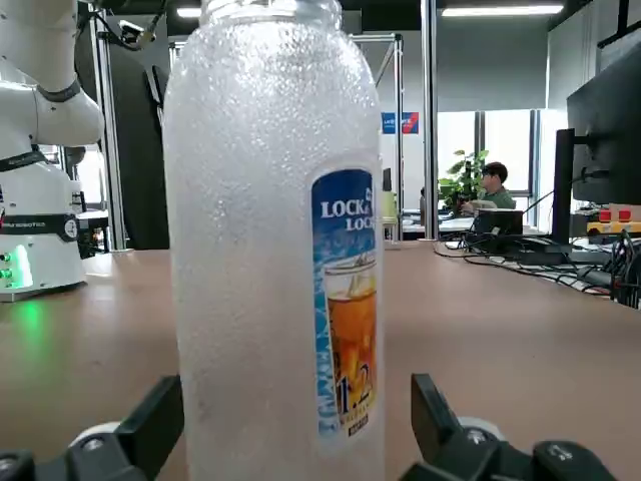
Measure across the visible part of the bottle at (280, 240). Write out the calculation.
Physical size ~ 7.9 cm
Opposite edges: (171, 242), (380, 239)
Size in the image = sqrt((380 - 171)**2 + (242 - 239)**2) = 209 px
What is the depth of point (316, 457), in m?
0.14
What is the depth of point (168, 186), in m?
0.14
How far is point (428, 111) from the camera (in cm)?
135.2
